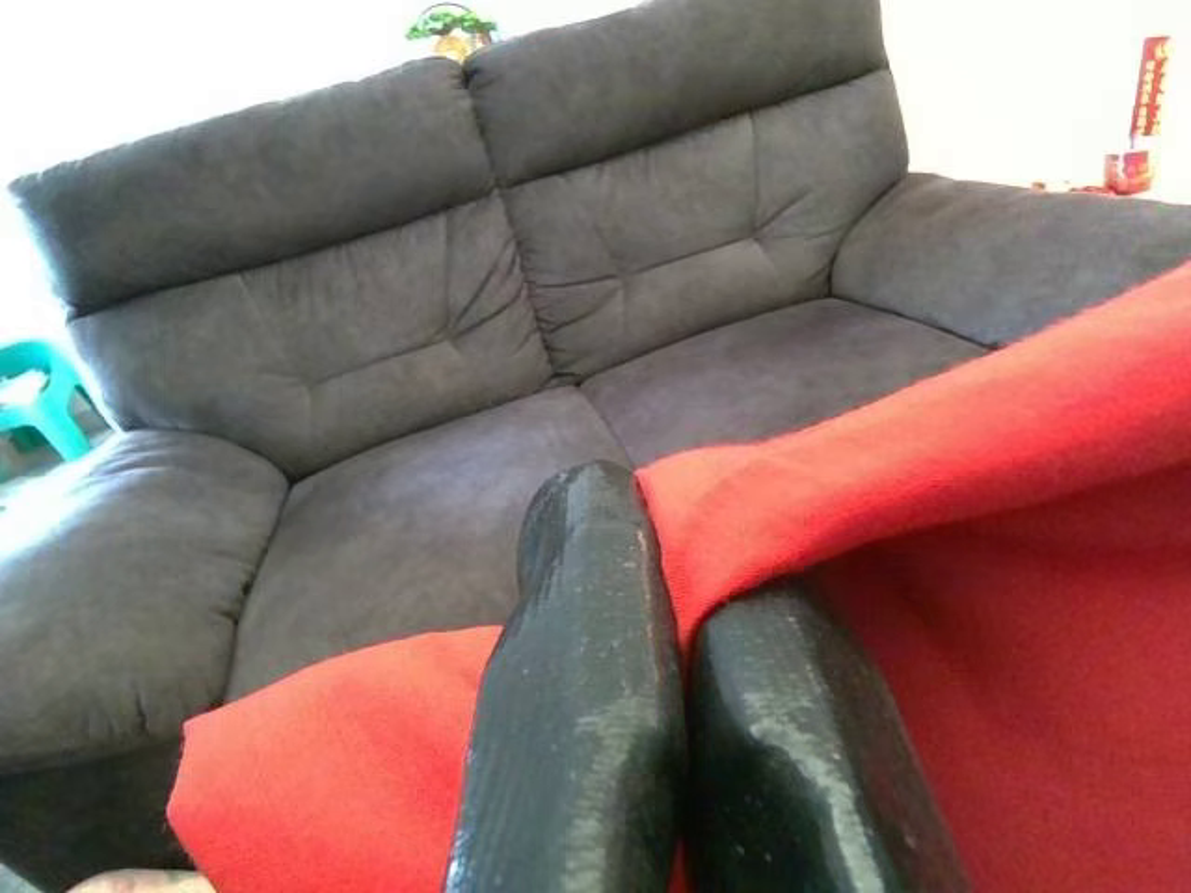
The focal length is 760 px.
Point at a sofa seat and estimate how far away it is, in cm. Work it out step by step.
Location: (784, 371)
Opposite edges: (608, 423), (927, 326)
Size in the image = sqrt((927 - 608)^2 + (423 - 326)^2) = 333 px
True size ≈ 42.0 cm
Distance from the camera = focal length * true size / size in the image = 760 * 42.0 / 333 = 95.9 cm
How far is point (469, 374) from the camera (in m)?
1.089
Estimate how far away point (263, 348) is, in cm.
104.1
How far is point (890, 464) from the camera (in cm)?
6.6
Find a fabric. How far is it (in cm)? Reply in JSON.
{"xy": [981, 473], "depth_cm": 6.6}
